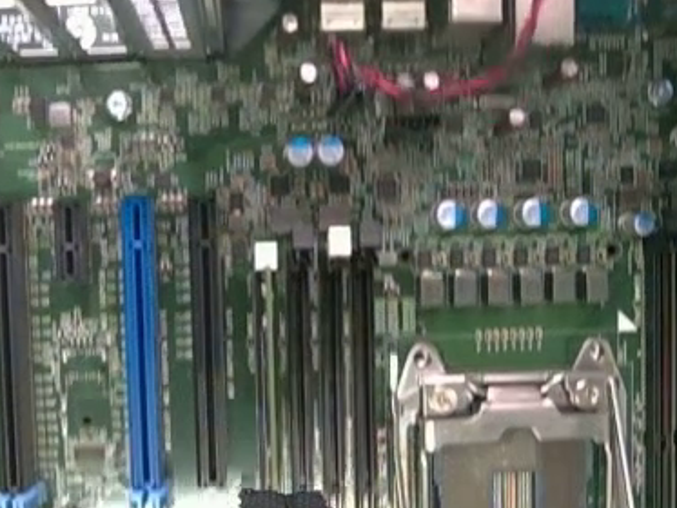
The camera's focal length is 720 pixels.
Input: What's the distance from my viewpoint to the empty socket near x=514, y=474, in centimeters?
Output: Approximately 23.3 centimeters.
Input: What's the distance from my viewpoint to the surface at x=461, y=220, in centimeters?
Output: Approximately 23.2 centimeters.
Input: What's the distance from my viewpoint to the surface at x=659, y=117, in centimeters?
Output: Approximately 24.3 centimeters.
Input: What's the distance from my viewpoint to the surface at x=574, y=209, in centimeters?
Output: Approximately 23.0 centimeters.
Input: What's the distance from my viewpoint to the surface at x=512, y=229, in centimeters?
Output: Approximately 23.6 centimeters.
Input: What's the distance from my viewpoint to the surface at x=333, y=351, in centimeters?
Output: Approximately 22.7 centimeters.
